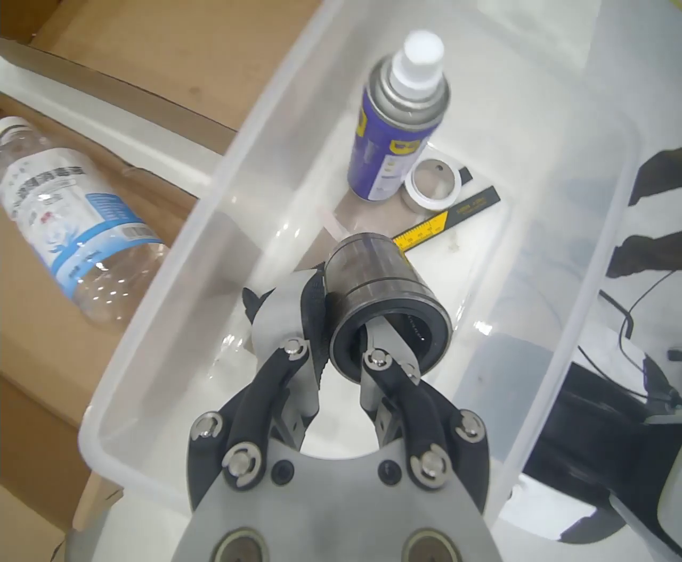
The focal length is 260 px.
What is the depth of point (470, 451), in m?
0.066
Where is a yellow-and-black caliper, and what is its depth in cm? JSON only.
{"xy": [448, 218], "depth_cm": 21.5}
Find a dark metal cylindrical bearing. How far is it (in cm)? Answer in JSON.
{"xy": [373, 297], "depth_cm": 10.3}
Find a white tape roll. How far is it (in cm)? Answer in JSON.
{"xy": [432, 183], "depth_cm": 21.6}
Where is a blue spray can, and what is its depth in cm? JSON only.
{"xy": [393, 137], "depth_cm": 13.0}
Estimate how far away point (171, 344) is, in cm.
13.3
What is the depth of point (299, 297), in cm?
11.1
